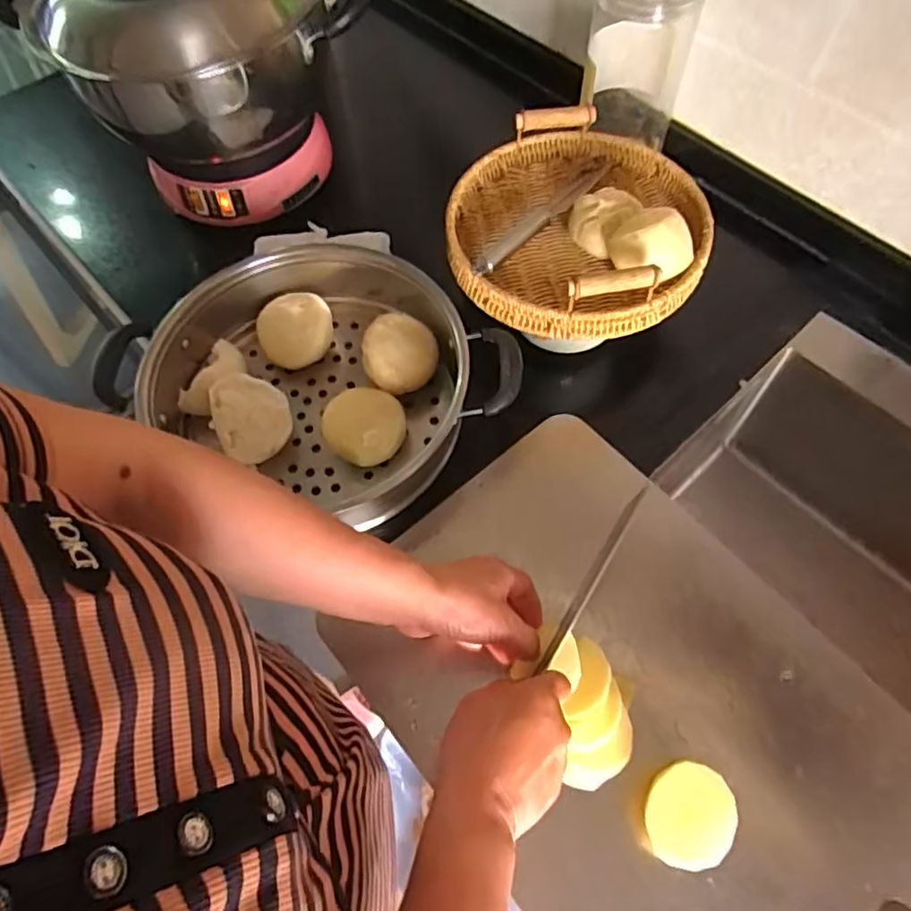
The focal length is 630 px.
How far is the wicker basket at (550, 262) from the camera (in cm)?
55.9
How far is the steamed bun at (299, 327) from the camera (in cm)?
60.8
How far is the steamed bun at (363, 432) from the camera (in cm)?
56.0
